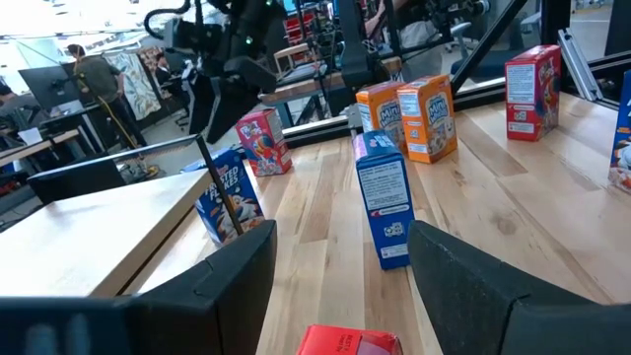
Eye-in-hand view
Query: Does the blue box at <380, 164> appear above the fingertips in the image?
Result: Yes.
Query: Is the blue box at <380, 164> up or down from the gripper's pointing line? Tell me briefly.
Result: Move down.
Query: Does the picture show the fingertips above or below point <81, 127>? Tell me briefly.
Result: In the picture, the fingertips are below point <81, 127>.
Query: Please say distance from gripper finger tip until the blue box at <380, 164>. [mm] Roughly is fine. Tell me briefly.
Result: 174 mm from the fingertips.
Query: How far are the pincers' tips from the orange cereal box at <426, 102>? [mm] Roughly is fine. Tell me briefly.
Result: About 413 mm.
